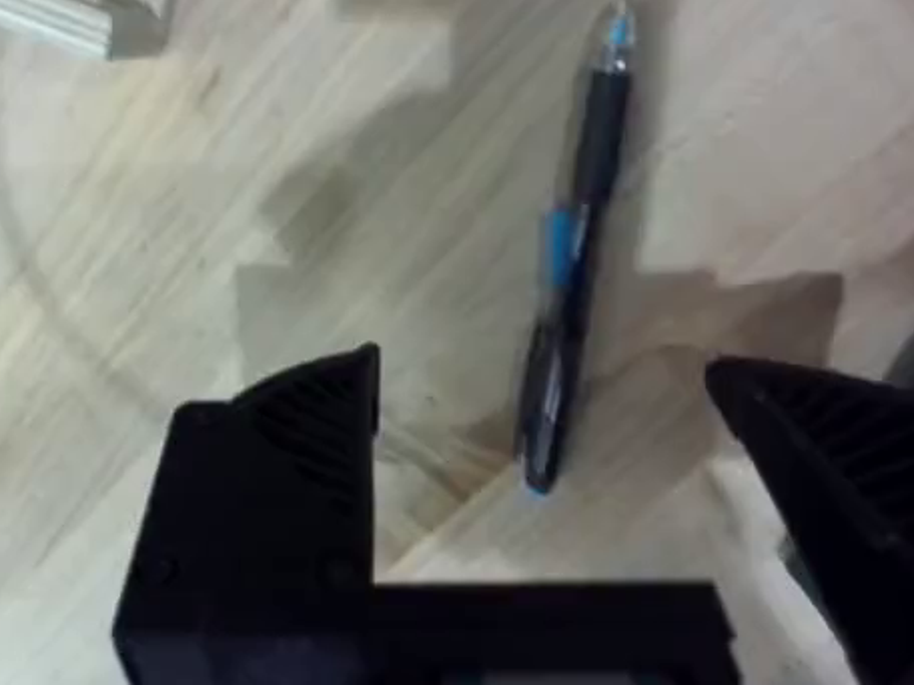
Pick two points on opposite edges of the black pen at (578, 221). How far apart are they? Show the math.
Actual size ≈ 14.2 cm
Opposite edges: (530, 488), (619, 3)
Size in the image = √((619 − 530)² + (488 − 3)²) = 493 px
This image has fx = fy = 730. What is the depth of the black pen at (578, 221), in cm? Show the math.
Distance = focal length × actual size ÷ size in the image = 730 × 14.2 ÷ 493 = 21.0 cm
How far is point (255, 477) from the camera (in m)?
0.139
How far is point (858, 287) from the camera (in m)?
0.216
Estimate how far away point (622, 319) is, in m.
0.222
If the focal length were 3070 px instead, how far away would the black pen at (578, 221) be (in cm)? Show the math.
Distance = focal length × actual size ÷ size in the image = 3070 × 14.2 ÷ 493 = 88.4 cm
